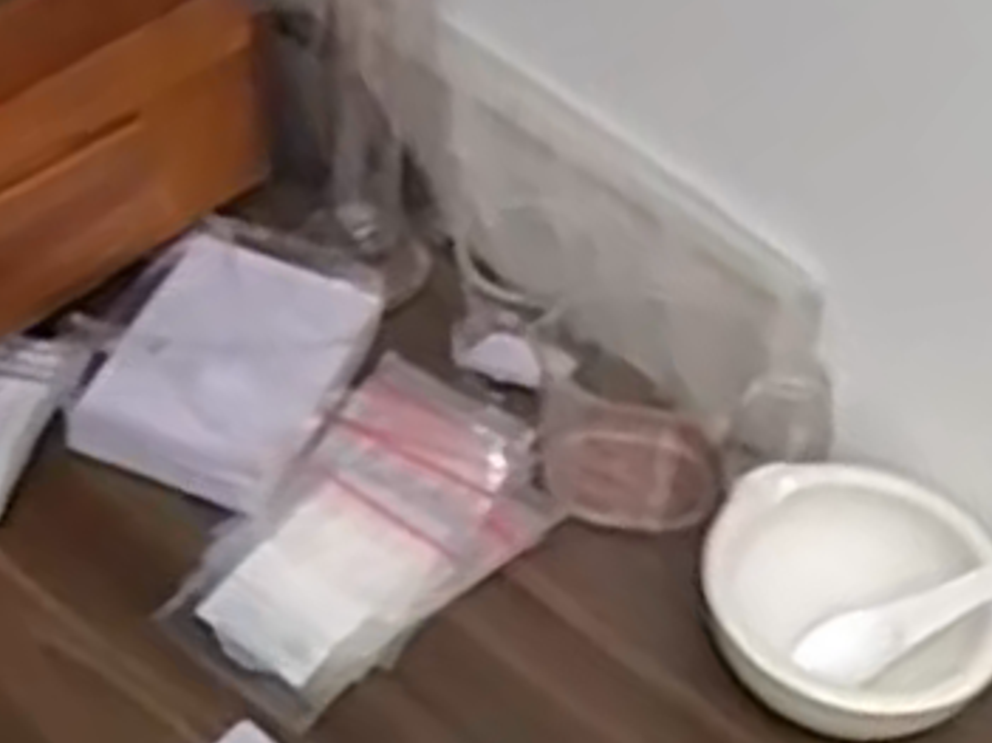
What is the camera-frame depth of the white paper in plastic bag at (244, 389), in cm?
75.1
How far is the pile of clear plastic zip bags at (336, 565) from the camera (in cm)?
69.8
